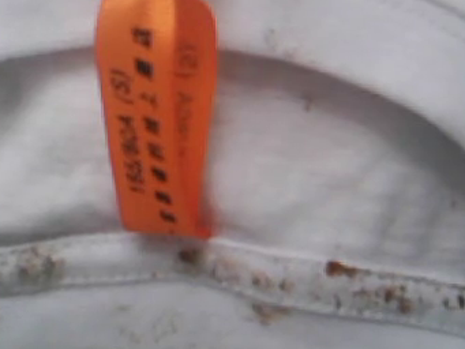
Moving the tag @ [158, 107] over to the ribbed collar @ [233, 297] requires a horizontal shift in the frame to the right.
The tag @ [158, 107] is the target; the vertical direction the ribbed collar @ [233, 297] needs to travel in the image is up.
